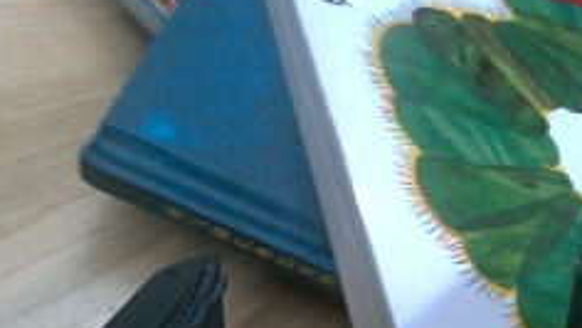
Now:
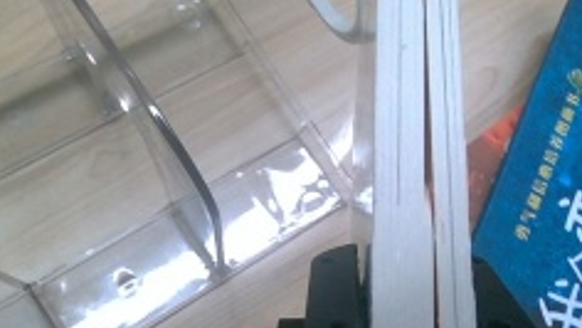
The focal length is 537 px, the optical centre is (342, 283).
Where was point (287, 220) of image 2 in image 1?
out of view
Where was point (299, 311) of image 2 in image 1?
out of view
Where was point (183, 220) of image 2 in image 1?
out of view
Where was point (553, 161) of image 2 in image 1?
out of view
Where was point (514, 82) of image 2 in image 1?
out of view
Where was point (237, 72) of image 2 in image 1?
out of view
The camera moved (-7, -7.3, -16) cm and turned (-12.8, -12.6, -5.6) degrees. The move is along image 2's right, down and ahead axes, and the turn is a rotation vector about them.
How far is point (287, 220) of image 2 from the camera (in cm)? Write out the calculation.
Match in image 1: out of view, so can't triangulate
Depth by eye ≈ 28.2 cm
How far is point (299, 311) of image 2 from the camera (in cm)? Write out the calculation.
Match in image 1: out of view, so can't triangulate
Depth by eye ≈ 27.7 cm
